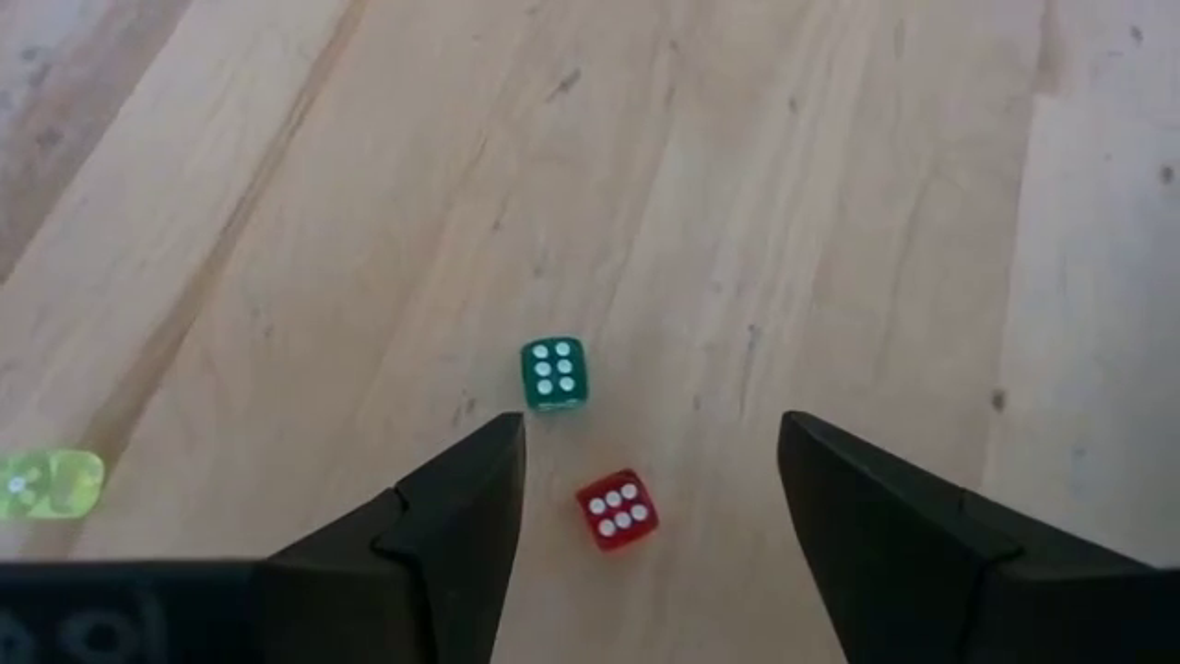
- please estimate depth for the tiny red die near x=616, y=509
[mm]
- ~124 mm.
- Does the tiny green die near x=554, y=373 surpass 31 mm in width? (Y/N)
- N.
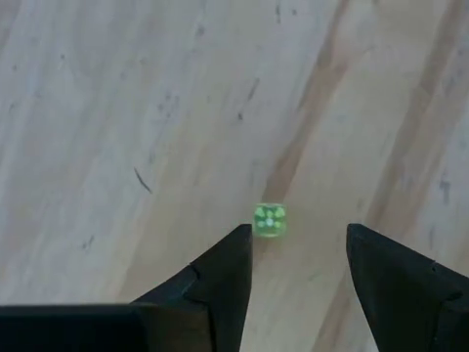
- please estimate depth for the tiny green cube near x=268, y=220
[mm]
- ~143 mm.
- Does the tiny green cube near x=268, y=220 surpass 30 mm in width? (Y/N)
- N.
